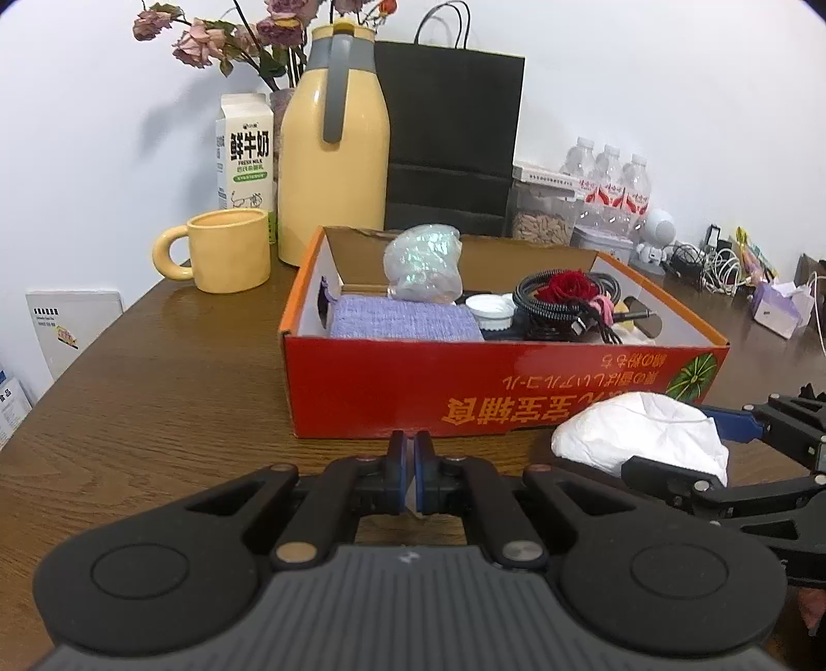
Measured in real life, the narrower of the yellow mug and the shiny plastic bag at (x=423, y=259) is the shiny plastic bag.
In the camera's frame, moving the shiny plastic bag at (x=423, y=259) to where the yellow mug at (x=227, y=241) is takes 20 centimetres left, 5 centimetres up and 9 centimetres forward.
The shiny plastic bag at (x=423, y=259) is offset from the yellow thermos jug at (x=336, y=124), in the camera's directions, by 9 centimetres right, 17 centimetres down and 9 centimetres back.
